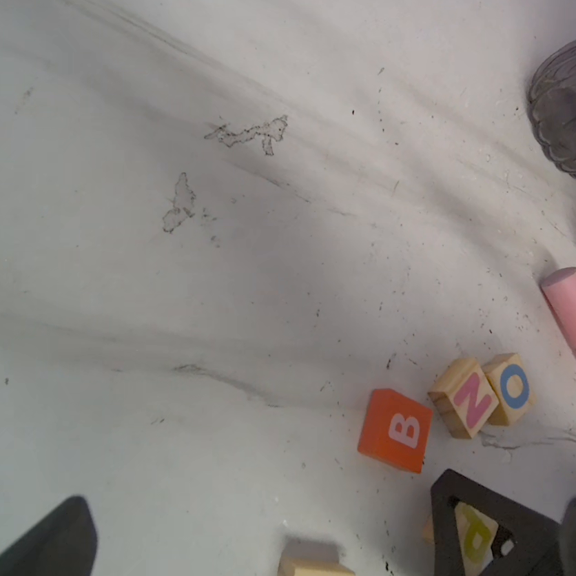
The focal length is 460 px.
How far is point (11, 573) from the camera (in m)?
0.07
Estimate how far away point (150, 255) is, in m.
0.20
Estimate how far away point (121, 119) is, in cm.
20.5
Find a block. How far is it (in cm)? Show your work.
Location: (397, 424)
Edges: (364, 421), (428, 438)
Apparent size = sqrt((428 - 364)^2 + (438 - 421)^2) = 66 px
Physical size ≈ 3.3 cm
Distance from the camera = focal length * physical size / apparent size = 460 * 3.3 / 66 = 23.0 cm
